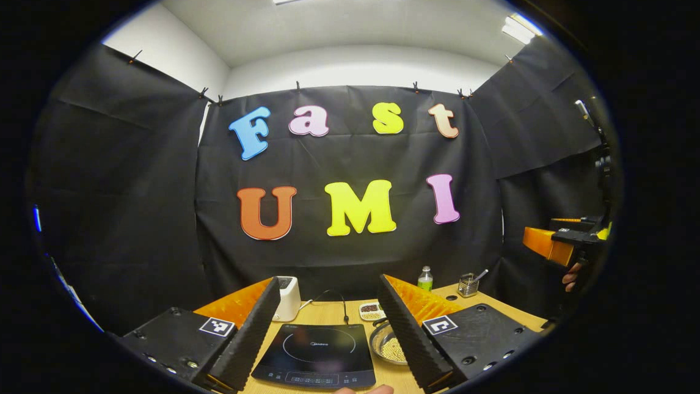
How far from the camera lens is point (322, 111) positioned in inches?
41.82

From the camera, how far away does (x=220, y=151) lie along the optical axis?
3.036 ft

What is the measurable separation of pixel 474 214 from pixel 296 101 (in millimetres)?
1361

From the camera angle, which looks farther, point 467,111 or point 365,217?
point 467,111

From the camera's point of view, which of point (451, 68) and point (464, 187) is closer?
point (464, 187)

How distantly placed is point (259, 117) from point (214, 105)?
42.1cm

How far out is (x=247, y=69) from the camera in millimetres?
1745

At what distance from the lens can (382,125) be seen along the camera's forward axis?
3.579 ft

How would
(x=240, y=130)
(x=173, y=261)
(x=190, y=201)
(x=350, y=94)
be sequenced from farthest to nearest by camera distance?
(x=350, y=94) → (x=240, y=130) → (x=190, y=201) → (x=173, y=261)

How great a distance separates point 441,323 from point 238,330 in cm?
9.8

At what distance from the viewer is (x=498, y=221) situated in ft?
3.21

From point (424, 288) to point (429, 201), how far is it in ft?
1.74

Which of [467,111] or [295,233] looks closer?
[295,233]

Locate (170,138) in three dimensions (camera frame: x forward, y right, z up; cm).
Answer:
(64.2, -92.7, 35.2)

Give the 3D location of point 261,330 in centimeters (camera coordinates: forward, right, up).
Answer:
(8.2, -5.1, -9.2)

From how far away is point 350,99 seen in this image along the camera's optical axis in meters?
1.12

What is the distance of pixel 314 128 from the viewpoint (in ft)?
3.41

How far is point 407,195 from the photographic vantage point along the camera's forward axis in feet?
3.33

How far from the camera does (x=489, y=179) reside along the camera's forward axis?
1.05 m

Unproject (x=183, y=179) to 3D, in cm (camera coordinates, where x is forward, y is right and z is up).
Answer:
(74.1, -86.4, 10.1)

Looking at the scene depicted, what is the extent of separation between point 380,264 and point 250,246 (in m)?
0.66

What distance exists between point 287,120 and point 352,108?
412 mm

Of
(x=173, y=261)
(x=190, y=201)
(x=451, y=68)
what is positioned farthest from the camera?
(x=451, y=68)
